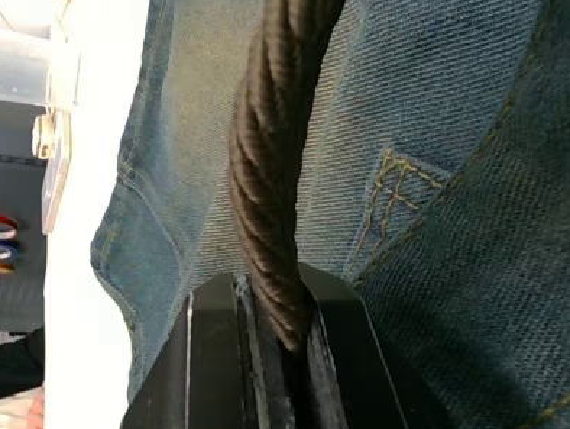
depth at the braided strap near (282, 167): 6.6 cm
the spot at pixel (342, 180) depth: 12.7 cm
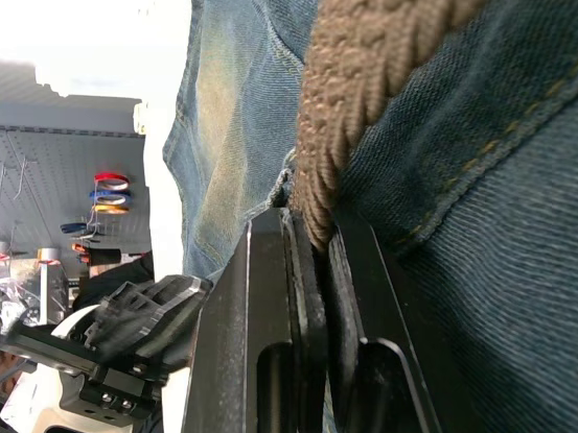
depth at the spot at pixel (349, 363): 6.1 cm
the braided strap near (368, 83) depth: 6.3 cm
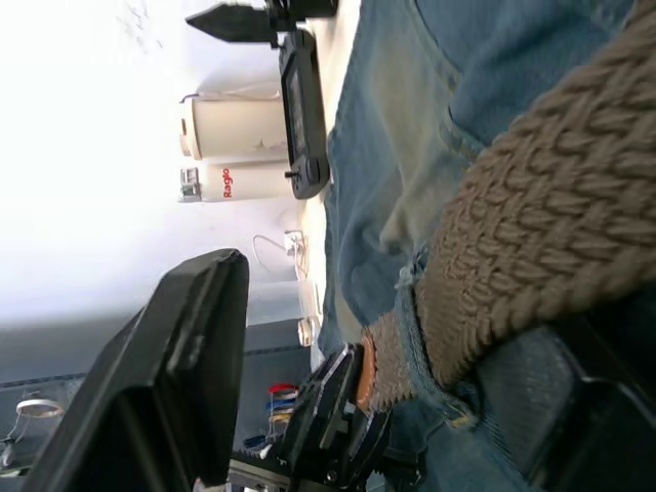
depth at the brown strap near (513, 257): 6.2 cm
the spot at pixel (65, 305) depth: 91.1 cm
